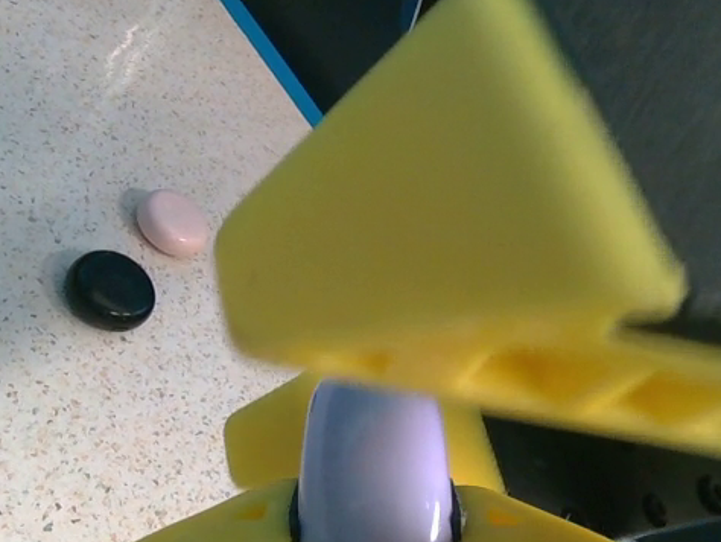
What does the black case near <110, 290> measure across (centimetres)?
4.7 centimetres.

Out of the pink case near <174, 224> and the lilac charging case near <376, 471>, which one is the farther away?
The pink case.

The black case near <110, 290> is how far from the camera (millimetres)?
321 millimetres.

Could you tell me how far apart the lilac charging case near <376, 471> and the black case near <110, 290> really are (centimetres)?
28.8 centimetres.

